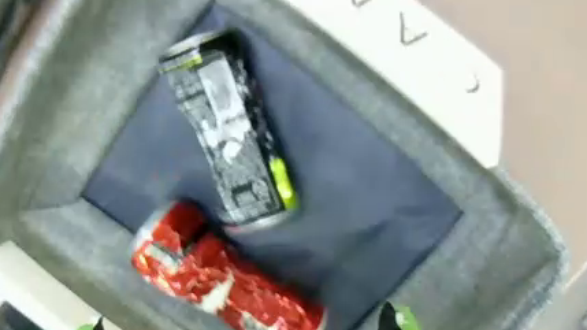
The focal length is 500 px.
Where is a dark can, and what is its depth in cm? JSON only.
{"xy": [226, 133], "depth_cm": 27.7}
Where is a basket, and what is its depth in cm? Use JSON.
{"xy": [34, 147], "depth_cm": 29.7}
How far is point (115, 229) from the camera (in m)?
0.344
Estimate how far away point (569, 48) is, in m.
0.268
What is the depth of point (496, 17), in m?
0.272
